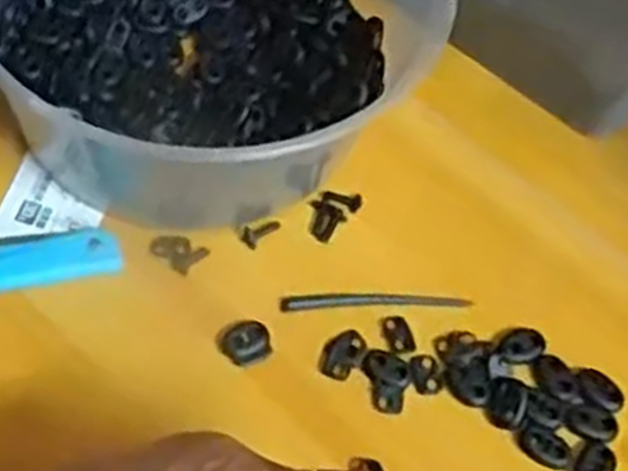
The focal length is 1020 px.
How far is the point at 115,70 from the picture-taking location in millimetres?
511

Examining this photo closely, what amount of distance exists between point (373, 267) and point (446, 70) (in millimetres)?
130

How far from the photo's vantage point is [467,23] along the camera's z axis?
558mm

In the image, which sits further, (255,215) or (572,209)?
(572,209)

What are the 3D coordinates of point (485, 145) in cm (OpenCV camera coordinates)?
(8.9, -4.8, 55.1)

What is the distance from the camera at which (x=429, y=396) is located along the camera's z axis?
0.465 meters

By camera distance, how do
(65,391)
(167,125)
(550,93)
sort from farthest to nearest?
(550,93), (167,125), (65,391)

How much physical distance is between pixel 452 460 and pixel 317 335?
0.077m

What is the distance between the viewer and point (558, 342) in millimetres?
511

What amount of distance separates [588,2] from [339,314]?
20.5 centimetres

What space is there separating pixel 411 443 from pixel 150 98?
0.206 meters

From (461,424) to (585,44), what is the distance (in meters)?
0.206

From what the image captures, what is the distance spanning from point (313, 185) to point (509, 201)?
0.108m

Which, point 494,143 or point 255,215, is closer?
point 255,215

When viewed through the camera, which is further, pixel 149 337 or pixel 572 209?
pixel 572 209

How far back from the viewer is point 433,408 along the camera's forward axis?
46.2 centimetres

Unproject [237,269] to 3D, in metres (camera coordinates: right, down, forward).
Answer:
(-0.036, 0.016, 0.478)

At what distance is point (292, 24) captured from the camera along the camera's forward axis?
0.534 meters

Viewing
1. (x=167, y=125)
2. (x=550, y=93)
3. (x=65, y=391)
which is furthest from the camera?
(x=550, y=93)

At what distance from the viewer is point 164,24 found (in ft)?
1.760

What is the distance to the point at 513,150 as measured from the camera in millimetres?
558

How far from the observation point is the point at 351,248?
1.633 ft

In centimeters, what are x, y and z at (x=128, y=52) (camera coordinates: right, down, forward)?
(-9.7, -9.6, 52.4)
